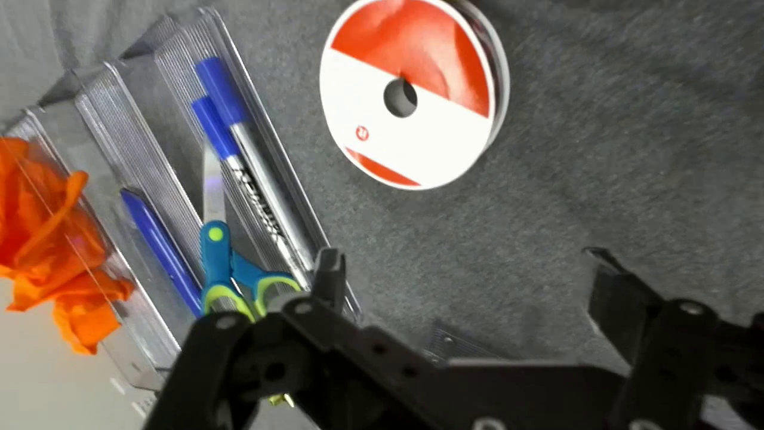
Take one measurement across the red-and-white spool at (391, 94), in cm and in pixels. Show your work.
True span ≈ 10.2 cm
Opposite edges: (321, 94), (508, 94)
Span in the image = 508 - 321 = 187 px
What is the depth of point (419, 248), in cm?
30.1
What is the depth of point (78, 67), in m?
0.418
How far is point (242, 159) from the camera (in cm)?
31.8
